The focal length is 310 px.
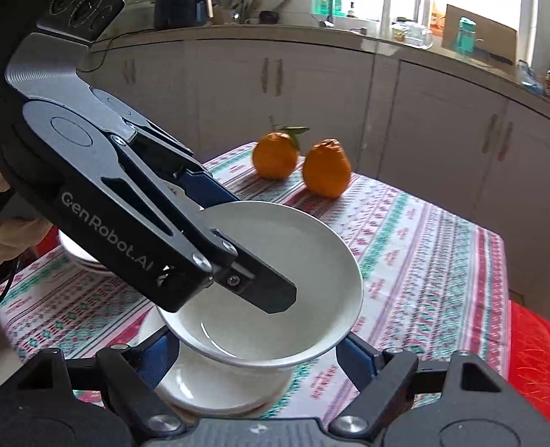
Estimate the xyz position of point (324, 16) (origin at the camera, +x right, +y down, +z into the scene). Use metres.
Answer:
(0.252, -1.020, 1.303)

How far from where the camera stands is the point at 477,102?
2.684 feet

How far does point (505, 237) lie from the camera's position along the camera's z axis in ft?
3.113

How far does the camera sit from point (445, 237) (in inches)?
18.06

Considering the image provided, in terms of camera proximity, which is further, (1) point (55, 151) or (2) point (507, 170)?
(2) point (507, 170)

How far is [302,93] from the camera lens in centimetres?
111.3

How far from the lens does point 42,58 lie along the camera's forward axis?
0.093m

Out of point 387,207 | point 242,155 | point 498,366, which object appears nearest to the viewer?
point 498,366

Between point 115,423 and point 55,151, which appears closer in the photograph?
point 115,423

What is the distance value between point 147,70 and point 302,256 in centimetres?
157.8

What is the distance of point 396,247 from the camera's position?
1.395 feet

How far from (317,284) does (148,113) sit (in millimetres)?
1629

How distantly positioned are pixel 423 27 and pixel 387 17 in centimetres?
33.7

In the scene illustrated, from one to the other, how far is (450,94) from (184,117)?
1142 mm

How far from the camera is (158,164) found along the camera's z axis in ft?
0.569

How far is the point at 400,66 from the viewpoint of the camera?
2.934 feet

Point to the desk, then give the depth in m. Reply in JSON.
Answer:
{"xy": [417, 264], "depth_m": 0.397}

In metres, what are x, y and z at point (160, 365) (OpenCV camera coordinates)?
(-0.044, 0.054, 0.107)
